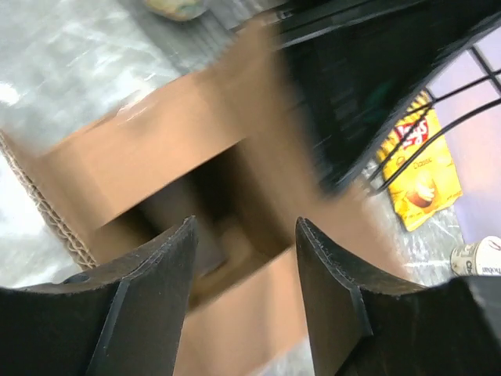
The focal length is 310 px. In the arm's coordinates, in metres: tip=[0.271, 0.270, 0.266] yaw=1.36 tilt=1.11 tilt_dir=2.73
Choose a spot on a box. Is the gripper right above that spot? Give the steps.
Box: pixel (225, 117)
Where the gripper would land: (176, 238)
Offset right in the picture ≈ -0.004 m
Offset up in the picture ≈ 0.067 m
Picture right, in the arm's axes = (cos(yaw), sin(yaw)) = (cos(1.36), sin(1.36)) = (0.209, 0.978)
Picture up, in the arm's axes = (-sin(yaw), cos(yaw)) = (-0.978, 0.209)
Move = offset right × picture right + offset up × picture up = -0.004 × (0.209, 0.978) + 0.067 × (-0.978, 0.209) = (-0.066, 0.010) m
Goal = tip + move = (0.271, 0.270) + (-0.066, 0.010) = (0.205, 0.280) m
Distance to move = √((-0.066)² + 0.010²) = 0.067 m
Lined up (within 0.02 m)? 0.067 ≥ 0.02, so no
